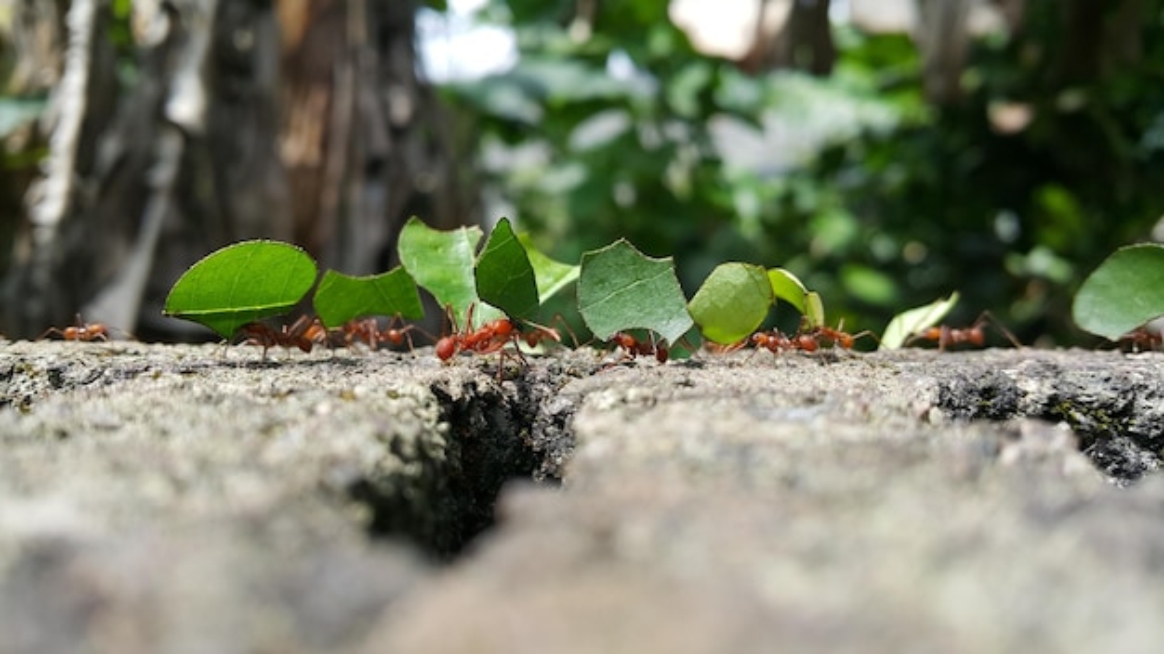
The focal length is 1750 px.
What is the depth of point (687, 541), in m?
0.102
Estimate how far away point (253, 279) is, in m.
0.157
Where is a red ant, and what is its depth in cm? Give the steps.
Position in the image: (489, 339)
Edge pixels: (437, 340), (560, 337)
Span in pixels = √((560 − 437)² + (340 − 337)²) = 123 px
True span ≈ 1.2 cm
Distance = focal length × true span ÷ span in pixels = 1750 × 1.2 ÷ 123 = 17.1 cm
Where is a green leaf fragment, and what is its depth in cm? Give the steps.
Position in the image: (242, 285)
Edge pixels: (162, 311), (315, 264)
Span in pixels = √((315 − 162)² + (311 − 264)²) = 160 px
True span ≈ 1.4 cm
Distance = focal length × true span ÷ span in pixels = 1750 × 1.4 ÷ 160 = 15.3 cm
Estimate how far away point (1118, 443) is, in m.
0.156
